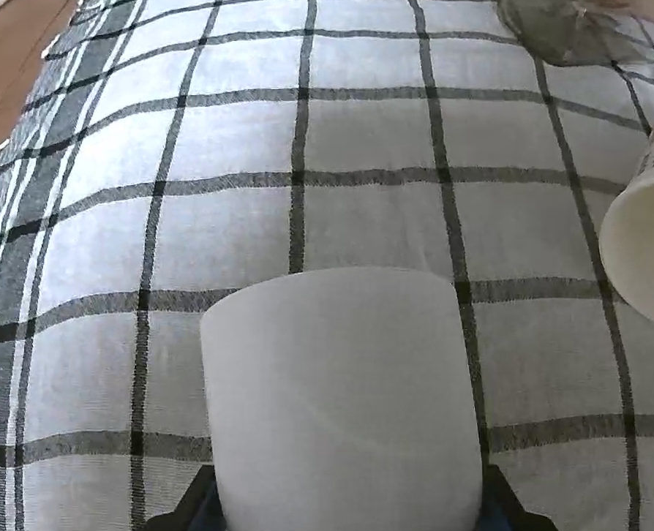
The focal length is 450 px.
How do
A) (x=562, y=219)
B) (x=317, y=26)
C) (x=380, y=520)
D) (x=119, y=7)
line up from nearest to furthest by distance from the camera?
1. (x=380, y=520)
2. (x=562, y=219)
3. (x=317, y=26)
4. (x=119, y=7)

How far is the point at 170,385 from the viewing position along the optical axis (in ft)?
0.48

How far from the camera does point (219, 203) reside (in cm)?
17.9

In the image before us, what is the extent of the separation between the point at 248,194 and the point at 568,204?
0.13 metres

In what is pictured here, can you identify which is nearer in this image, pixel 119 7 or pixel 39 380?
pixel 39 380

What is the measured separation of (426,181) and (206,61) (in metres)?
0.14

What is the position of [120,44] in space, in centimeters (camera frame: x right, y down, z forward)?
(-13.4, -15.2, 24.9)

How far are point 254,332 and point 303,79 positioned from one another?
6.23 inches

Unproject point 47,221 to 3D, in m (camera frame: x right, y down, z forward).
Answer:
(-0.134, -0.028, 0.187)

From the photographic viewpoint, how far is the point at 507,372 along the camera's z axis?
0.14m

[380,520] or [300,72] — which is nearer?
[380,520]

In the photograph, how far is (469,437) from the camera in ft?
0.30

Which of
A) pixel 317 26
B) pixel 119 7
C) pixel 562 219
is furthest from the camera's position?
pixel 119 7

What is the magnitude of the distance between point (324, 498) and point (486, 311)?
9.6 cm

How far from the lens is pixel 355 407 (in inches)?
3.34

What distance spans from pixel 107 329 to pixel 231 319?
0.09 m

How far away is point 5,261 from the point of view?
7.10 inches

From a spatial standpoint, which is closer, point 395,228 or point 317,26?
point 395,228

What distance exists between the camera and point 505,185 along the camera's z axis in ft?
0.57

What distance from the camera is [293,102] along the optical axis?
0.665 ft

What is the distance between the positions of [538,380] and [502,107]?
130 millimetres

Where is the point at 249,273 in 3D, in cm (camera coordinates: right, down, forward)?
(-2.8, 0.3, 16.4)

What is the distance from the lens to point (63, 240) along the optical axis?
7.11 inches
